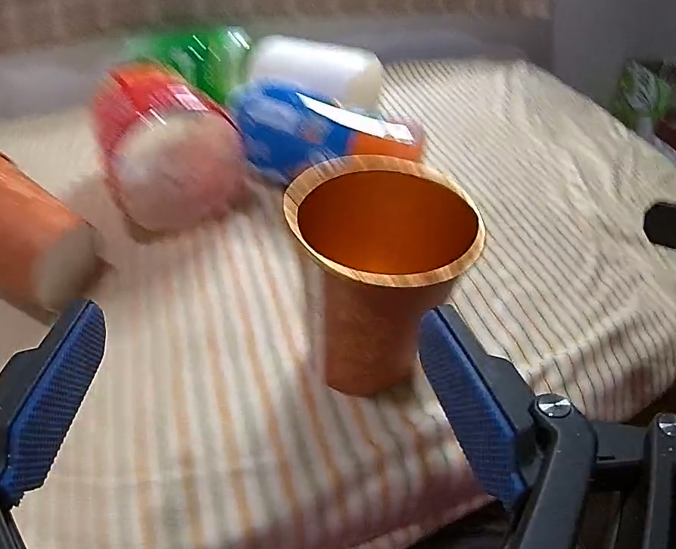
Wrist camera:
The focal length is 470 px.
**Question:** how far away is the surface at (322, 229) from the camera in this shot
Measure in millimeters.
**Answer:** 189 millimeters

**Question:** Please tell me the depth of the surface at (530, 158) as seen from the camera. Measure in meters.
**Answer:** 0.373 meters

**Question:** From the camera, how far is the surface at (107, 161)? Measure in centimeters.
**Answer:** 22.5 centimeters

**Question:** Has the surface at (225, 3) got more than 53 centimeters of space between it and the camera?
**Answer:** No

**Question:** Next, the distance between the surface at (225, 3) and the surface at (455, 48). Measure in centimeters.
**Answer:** 30.4 centimeters

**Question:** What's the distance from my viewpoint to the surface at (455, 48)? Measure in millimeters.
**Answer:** 540 millimeters

